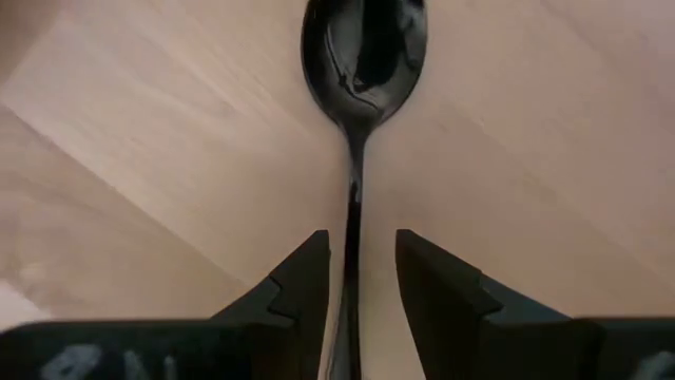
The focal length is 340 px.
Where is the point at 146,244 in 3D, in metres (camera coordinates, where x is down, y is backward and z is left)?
(0.018, -0.114, 0.064)

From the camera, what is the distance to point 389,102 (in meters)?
0.111

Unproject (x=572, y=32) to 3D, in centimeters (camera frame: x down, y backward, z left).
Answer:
(-5.5, -11.7, -8.1)

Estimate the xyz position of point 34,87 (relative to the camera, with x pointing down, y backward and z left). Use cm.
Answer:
(-3.3, -11.0, 9.8)

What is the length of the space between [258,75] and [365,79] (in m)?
0.035

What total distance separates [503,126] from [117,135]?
130 millimetres

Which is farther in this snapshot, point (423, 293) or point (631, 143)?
point (631, 143)

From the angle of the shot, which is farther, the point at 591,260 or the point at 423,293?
the point at 591,260

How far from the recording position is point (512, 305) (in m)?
0.062

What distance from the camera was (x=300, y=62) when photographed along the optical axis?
113 millimetres

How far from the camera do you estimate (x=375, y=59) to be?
108 millimetres

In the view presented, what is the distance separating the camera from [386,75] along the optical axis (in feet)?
0.360

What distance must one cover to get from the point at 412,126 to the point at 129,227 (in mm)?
101

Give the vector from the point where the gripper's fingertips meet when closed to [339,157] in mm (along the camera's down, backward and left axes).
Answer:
(-29, -6, 10)

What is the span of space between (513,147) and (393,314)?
0.232ft

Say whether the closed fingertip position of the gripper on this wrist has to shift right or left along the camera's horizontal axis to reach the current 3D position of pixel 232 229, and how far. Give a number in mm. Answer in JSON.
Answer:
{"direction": "left", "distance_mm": 46}

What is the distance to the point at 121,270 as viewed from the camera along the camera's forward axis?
114 mm

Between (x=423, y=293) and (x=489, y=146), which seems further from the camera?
(x=489, y=146)

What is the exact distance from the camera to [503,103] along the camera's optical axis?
117mm

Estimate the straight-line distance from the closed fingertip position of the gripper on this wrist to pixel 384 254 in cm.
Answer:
1.1

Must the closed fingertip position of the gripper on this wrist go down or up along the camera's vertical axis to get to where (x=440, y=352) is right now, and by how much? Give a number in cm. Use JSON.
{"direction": "down", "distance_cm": 1.8}

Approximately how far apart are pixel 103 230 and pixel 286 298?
0.084 metres

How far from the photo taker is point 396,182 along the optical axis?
0.117 meters

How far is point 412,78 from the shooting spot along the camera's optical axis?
0.365 feet

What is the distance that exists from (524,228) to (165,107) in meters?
0.129
